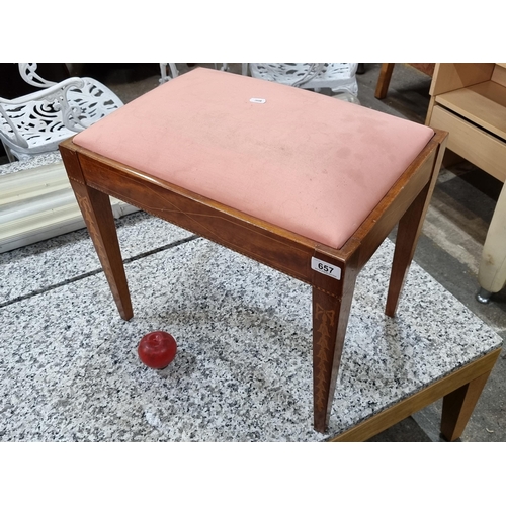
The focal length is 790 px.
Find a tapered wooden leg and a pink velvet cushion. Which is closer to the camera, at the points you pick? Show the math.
Tapered wooden leg: pixel (411, 235), depth ≈ 135.1 cm
Pink velvet cushion: pixel (262, 148), depth ≈ 114.3 cm
Compare the depths: 114.3 < 135.1
Closer: pink velvet cushion
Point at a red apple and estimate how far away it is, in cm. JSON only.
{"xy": [157, 349], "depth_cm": 137.4}
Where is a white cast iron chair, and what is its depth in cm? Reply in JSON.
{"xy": [309, 75], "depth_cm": 228.0}
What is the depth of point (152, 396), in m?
1.373
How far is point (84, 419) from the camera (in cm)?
134.4
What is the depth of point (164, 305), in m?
1.542
